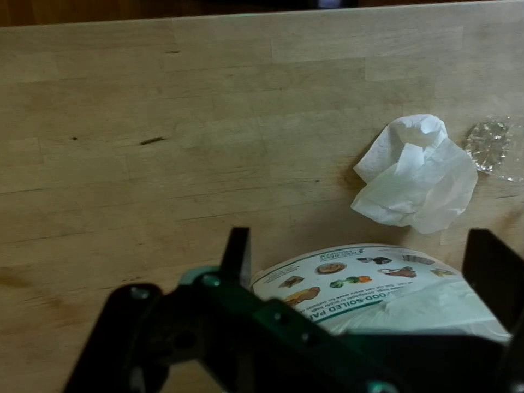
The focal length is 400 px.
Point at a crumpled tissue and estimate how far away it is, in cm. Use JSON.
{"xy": [414, 171], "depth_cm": 38.1}
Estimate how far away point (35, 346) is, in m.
0.40
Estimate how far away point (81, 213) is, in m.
0.37
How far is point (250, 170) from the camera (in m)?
0.39
